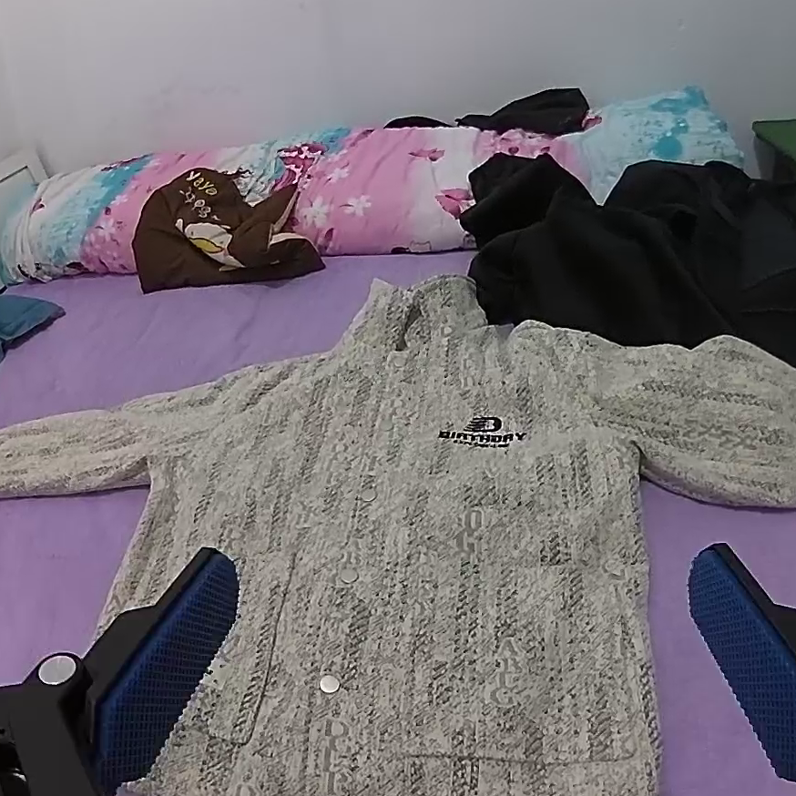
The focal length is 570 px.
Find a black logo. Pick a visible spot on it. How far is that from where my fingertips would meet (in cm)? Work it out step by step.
Where the fingertips would meet: at (473, 555), depth ≈ 12.9 cm
Black logo: at (482, 436), depth ≈ 61.9 cm
Forward = object depth − fingertip depth = 61.9 − 12.9 = 49.0 cm
Right of the fingertips ≈ 1.3 cm
Down from the fingertips ≈ 0.4 cm
Total distance = √(forward² + right² + down²) = √(49.0² + 1.3² + 0.4²) = 49.0 cm
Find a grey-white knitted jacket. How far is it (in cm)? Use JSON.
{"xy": [421, 518], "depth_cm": 54.8}
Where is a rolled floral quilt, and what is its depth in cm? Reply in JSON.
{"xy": [366, 181], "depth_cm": 109.6}
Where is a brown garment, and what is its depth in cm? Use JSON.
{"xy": [211, 236], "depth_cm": 104.5}
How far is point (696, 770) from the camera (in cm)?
33.4
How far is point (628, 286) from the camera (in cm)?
70.7
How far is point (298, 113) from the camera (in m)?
1.35
